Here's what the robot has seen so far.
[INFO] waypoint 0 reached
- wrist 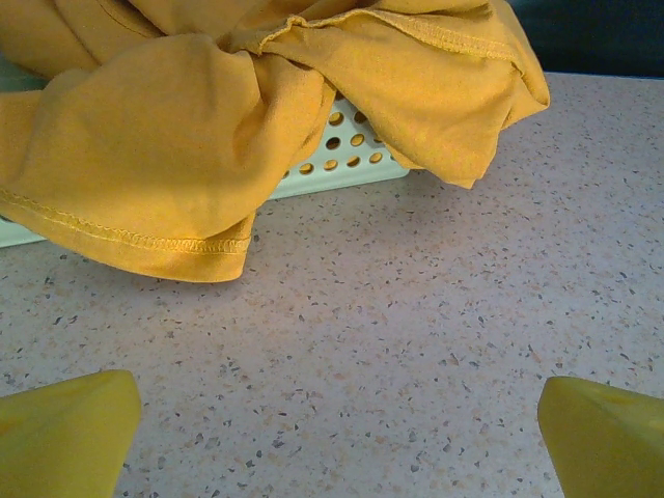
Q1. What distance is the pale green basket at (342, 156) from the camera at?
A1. around 233 mm

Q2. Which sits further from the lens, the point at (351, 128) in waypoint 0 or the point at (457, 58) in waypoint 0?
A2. the point at (351, 128) in waypoint 0

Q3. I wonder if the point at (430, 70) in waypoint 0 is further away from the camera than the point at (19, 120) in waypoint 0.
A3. yep

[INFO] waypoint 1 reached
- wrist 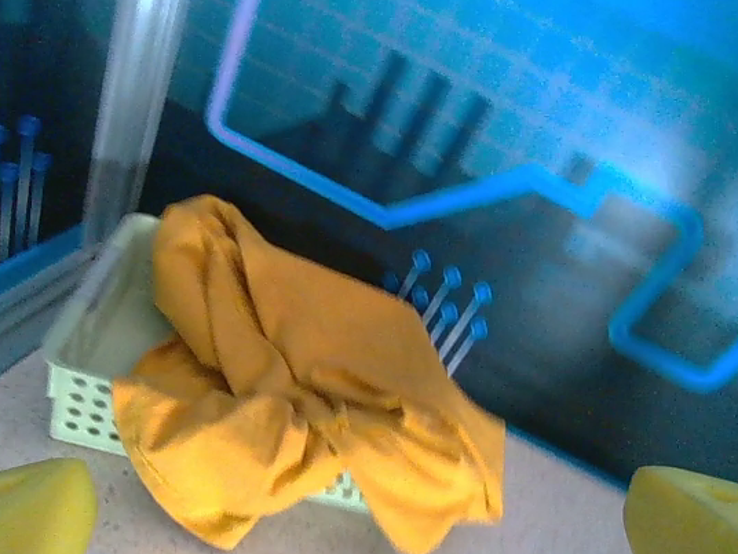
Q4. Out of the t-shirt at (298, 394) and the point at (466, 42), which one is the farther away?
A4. the point at (466, 42)

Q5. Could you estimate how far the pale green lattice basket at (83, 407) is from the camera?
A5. around 348 mm

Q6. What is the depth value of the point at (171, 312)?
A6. around 457 mm

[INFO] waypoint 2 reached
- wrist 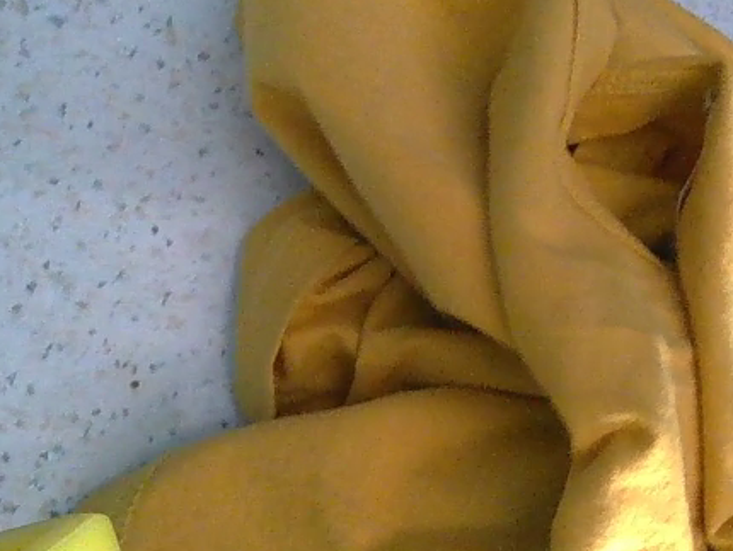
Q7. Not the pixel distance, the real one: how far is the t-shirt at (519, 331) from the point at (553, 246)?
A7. around 21 mm

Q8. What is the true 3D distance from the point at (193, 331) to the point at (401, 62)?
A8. around 98 mm

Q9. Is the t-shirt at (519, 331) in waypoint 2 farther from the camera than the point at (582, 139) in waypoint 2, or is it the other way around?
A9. the point at (582, 139) in waypoint 2

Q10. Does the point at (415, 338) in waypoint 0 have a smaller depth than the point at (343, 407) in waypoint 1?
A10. yep

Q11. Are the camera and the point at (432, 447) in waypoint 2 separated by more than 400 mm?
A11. nope

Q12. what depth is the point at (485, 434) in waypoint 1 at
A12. around 421 mm

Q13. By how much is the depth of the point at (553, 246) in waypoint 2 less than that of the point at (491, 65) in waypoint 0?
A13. 39 mm

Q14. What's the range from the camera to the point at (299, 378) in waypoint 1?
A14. around 424 mm

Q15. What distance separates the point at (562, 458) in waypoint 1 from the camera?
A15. around 627 mm

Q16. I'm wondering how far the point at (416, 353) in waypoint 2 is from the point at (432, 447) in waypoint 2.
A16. around 27 mm

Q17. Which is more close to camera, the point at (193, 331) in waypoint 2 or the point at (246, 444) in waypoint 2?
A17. the point at (246, 444) in waypoint 2

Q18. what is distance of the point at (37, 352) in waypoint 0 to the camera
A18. around 171 mm

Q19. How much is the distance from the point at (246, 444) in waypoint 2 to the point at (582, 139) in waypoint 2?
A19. around 127 mm

